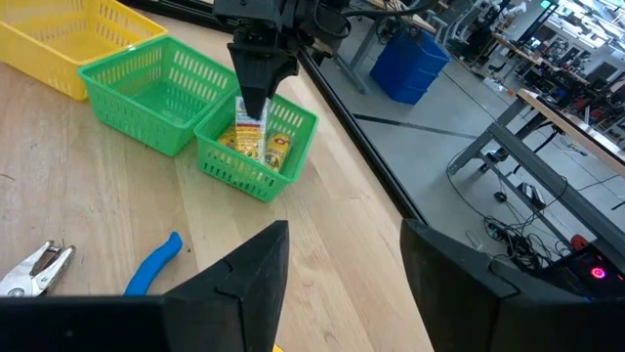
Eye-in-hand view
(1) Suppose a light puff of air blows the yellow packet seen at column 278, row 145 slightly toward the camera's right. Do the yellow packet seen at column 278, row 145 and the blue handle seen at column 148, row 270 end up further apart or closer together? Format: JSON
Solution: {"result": "further apart"}
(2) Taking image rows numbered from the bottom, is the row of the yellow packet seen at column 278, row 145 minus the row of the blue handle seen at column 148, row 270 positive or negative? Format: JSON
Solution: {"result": "positive"}
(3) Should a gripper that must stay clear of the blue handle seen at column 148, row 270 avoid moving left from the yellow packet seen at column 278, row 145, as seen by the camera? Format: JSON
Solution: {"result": "yes"}
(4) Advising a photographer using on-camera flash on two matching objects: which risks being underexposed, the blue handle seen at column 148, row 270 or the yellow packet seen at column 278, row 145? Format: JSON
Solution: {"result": "the yellow packet"}
